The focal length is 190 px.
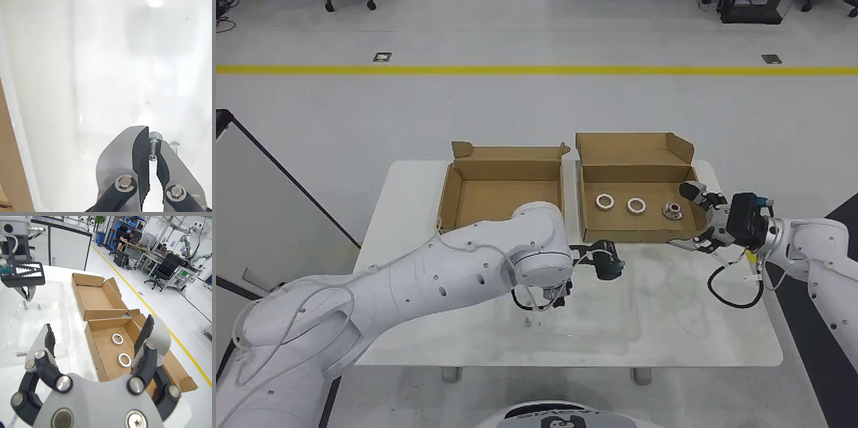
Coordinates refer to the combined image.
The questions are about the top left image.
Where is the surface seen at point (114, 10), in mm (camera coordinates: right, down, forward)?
(9, -90, 197)

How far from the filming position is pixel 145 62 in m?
0.206

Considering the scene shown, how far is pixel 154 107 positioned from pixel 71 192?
0.504 ft

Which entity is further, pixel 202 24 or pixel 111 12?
pixel 111 12

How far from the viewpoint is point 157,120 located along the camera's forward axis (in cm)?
22.7

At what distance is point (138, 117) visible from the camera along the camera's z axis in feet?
0.762

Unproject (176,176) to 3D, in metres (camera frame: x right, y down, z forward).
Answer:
(0.037, 0.038, 0.091)

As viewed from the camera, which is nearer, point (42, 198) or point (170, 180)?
point (170, 180)

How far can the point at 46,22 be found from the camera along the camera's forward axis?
22.2 cm

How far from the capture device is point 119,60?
0.214 meters

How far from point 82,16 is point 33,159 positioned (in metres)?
0.147

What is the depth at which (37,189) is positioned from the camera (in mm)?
197

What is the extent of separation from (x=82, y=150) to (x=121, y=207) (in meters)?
0.205

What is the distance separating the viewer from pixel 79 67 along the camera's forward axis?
0.230 m

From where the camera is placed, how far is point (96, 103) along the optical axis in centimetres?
24.2

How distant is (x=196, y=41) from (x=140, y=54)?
0.191ft

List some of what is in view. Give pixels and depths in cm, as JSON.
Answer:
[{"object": "bolt", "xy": [153, 149], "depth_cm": 12.7}]

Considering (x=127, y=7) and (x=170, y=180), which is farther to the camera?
(x=127, y=7)
